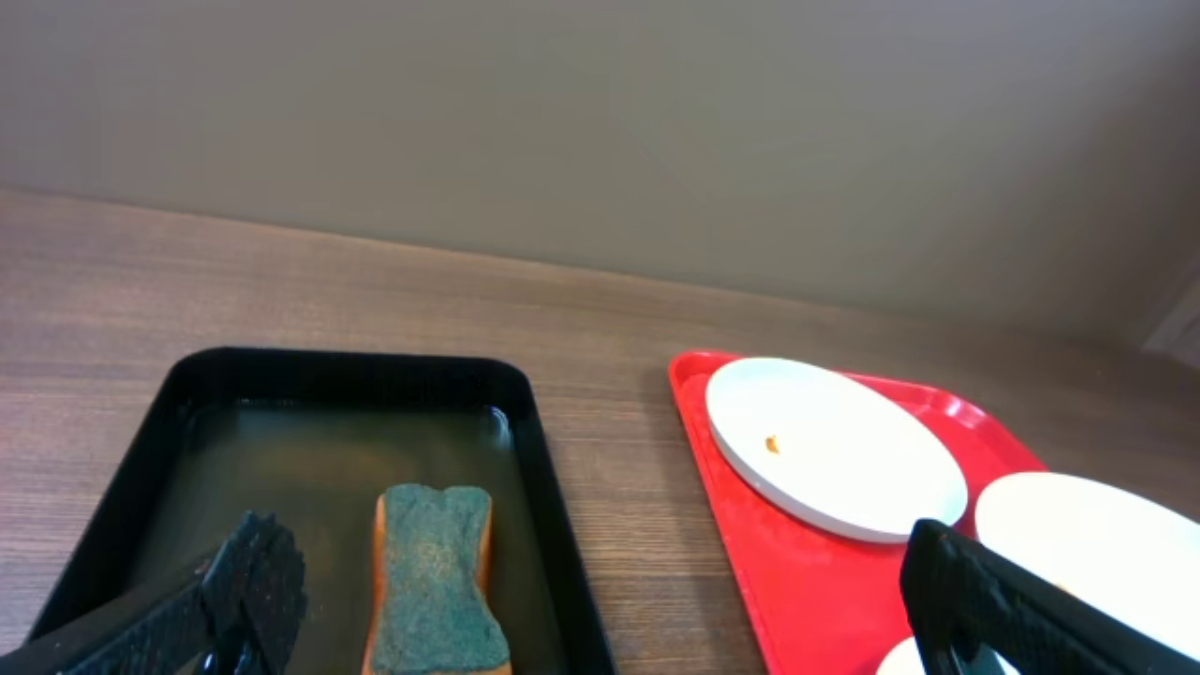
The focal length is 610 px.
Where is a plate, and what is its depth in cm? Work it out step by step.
Position in the image: (822, 443)
Endpoints: (707, 385), (956, 519)
Size in pixels = √((956 − 707)² + (519 − 385)²) = 283 px
True size ≈ 18.8 cm
Distance = focal length × true size ÷ size in pixels = 610 × 18.8 ÷ 283 = 40.5 cm
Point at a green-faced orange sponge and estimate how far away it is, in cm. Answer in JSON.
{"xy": [435, 634], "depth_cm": 23.0}
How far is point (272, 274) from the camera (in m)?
0.42
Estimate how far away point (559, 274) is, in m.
0.55
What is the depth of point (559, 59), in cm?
51.9
